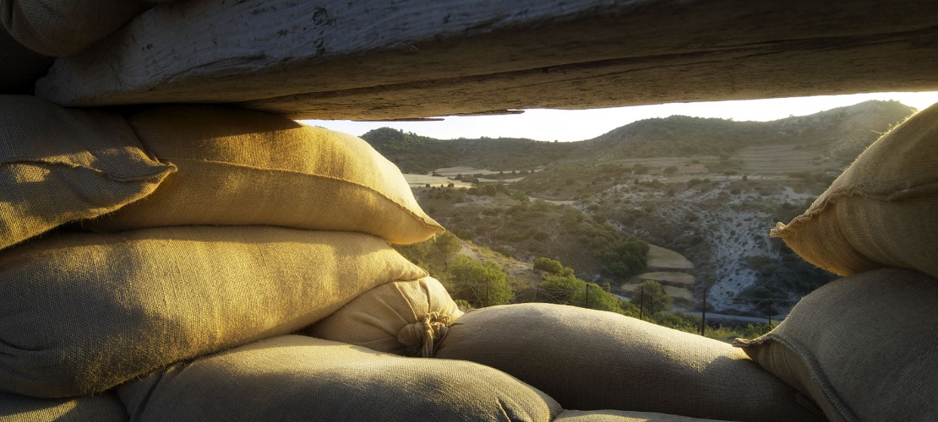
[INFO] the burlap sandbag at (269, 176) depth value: 39.2 in
